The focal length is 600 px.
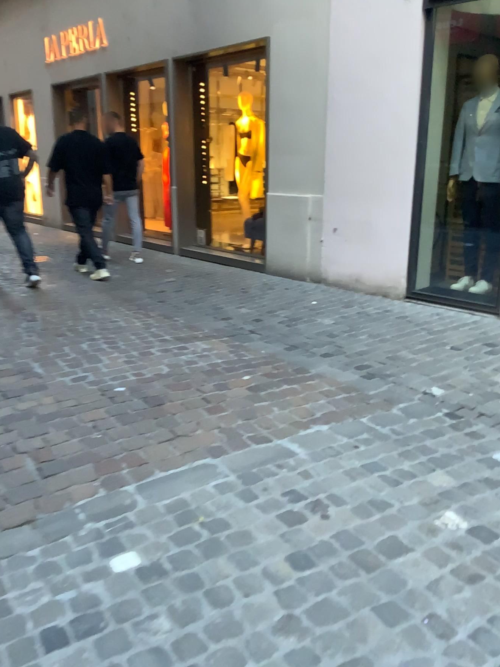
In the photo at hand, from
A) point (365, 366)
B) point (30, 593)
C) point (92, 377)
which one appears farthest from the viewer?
point (365, 366)

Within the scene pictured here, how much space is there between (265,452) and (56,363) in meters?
1.66

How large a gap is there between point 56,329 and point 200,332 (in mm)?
1054

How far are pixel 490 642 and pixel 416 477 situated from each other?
84 centimetres

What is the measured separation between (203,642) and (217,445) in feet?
3.55

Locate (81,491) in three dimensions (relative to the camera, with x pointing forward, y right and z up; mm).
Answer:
(2261, -627, -588)

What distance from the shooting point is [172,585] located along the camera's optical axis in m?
1.77

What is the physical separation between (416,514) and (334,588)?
1.67ft

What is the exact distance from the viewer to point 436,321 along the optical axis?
15.2 ft

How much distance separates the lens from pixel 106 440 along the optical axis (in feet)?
8.68

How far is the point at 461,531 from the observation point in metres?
2.02

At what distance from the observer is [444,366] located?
3634mm

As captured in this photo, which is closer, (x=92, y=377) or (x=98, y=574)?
(x=98, y=574)

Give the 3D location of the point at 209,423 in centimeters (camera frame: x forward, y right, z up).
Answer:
(282, -19, -42)

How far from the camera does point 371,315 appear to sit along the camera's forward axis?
188 inches

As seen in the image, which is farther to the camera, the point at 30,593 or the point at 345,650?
the point at 30,593

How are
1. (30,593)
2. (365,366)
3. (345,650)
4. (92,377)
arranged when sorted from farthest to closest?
(365,366)
(92,377)
(30,593)
(345,650)

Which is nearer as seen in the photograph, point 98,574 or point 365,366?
point 98,574

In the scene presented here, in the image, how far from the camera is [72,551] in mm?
1926

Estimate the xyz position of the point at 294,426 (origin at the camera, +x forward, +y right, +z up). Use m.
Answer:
(2.80, 0.21, -0.43)

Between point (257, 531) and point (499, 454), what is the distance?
1171 mm

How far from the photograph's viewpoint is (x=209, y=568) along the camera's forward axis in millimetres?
1840

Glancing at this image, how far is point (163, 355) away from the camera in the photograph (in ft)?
12.4
